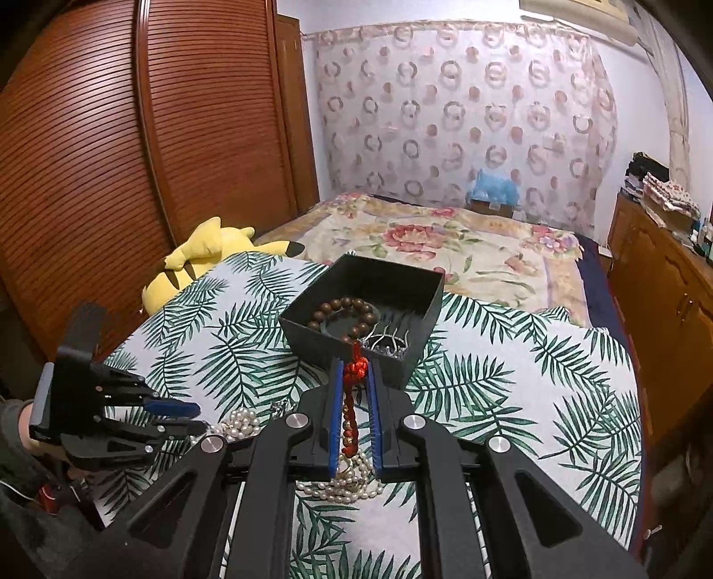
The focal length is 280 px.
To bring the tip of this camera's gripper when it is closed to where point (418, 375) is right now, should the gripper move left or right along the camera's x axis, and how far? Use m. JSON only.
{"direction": "right", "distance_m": 0.060}

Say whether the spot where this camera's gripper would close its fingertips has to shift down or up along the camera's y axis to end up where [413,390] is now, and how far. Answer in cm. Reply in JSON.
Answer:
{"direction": "down", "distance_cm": 4.7}

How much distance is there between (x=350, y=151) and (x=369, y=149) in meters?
0.17

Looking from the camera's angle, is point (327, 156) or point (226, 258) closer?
point (226, 258)

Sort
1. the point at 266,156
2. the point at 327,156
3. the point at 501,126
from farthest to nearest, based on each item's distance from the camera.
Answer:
the point at 327,156 → the point at 501,126 → the point at 266,156

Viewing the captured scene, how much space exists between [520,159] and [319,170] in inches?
66.98

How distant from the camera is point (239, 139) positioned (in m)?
0.98

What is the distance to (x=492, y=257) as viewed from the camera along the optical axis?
951 mm

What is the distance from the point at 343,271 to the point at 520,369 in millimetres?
233

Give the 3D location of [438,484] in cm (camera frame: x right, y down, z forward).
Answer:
(2.0, 4.4, 5.3)

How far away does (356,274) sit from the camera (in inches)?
13.34

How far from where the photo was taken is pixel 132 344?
12.95 inches

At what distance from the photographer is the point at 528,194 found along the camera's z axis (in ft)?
5.15

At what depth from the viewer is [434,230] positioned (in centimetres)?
116.4

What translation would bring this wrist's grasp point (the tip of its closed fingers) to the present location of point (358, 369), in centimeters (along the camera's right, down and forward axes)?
(0.1, -0.6, -1.2)

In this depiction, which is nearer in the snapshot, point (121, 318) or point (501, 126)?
point (121, 318)

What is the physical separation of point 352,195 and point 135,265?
118.3 centimetres

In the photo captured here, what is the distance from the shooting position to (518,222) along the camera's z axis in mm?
1156

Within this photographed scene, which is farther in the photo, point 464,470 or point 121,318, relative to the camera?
point 121,318

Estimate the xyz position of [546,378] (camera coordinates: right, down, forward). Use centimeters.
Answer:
(19.6, 8.0, 22.3)

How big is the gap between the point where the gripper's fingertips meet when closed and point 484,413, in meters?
0.15

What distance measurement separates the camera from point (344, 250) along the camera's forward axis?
107.2 cm

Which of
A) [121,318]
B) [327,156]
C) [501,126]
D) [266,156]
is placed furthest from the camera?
[327,156]

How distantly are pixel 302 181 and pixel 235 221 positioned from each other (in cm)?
49.8

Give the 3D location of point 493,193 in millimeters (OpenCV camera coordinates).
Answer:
(973, -751, 1642)

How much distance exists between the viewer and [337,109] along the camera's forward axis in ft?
6.10

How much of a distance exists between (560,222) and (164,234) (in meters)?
2.33
